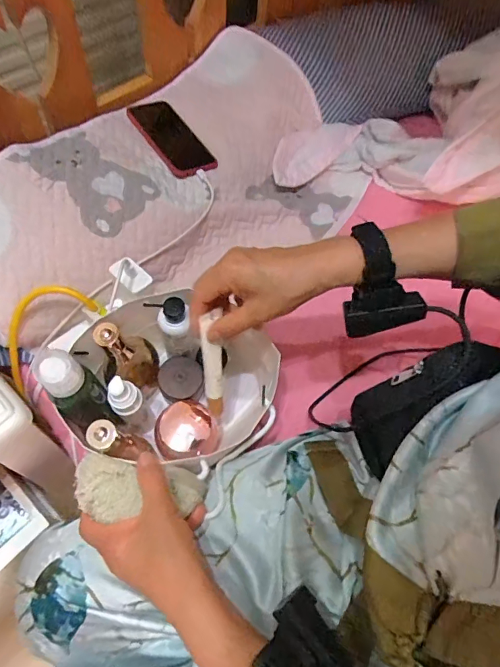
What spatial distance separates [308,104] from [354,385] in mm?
496

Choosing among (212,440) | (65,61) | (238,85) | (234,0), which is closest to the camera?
(212,440)

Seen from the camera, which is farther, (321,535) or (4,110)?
(4,110)

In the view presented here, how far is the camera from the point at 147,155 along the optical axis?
0.640 metres

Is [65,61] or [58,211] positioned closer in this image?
[58,211]

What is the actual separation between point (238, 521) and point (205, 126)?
0.579 m

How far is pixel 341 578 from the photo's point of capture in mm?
375

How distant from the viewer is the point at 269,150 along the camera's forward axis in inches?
27.68

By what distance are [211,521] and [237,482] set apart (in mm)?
41

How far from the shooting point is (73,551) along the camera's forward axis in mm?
385

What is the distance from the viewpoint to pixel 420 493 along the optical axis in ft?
1.002

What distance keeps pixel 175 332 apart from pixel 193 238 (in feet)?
0.670

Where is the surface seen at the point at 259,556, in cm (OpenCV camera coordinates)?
(0.9, 19.6, 38.1)

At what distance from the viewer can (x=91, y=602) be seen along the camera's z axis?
36.7cm

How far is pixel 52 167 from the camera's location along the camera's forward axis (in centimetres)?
55.8

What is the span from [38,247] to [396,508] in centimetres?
47.8

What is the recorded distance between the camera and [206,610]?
0.998 feet

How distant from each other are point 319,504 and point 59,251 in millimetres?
413

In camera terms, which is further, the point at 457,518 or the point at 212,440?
the point at 212,440

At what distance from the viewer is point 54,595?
0.367 metres

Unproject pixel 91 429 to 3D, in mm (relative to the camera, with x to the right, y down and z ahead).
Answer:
(-134, 82, 369)

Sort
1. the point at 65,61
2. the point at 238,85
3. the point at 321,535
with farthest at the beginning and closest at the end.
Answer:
1. the point at 238,85
2. the point at 65,61
3. the point at 321,535

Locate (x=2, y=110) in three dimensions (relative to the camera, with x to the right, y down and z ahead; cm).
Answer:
(-35.1, -31.6, 61.5)
